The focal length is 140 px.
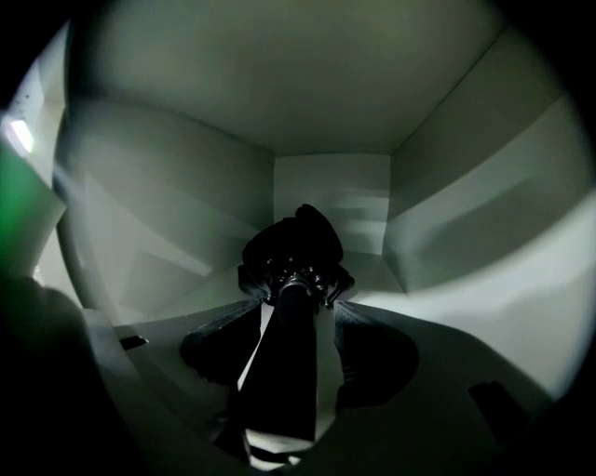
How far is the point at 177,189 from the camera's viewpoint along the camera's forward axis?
0.460 ft

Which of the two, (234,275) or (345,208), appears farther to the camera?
(345,208)

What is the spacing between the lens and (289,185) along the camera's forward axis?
0.370 m

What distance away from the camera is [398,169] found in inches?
9.22

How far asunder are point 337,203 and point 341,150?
0.419 feet

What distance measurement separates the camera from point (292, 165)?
1.166 feet

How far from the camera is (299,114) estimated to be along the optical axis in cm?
15.8

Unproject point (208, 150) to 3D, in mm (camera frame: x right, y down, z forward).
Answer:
(-137, -131, 174)

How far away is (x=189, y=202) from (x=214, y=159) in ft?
0.270

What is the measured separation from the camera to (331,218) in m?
0.356

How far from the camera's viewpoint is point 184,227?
0.519 ft

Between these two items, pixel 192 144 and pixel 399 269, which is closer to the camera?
pixel 192 144

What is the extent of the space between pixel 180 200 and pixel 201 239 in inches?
2.57

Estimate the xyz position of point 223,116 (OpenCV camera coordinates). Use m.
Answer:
(-0.106, -0.167, 0.149)

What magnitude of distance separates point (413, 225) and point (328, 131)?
203 mm

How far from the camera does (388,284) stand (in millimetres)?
197
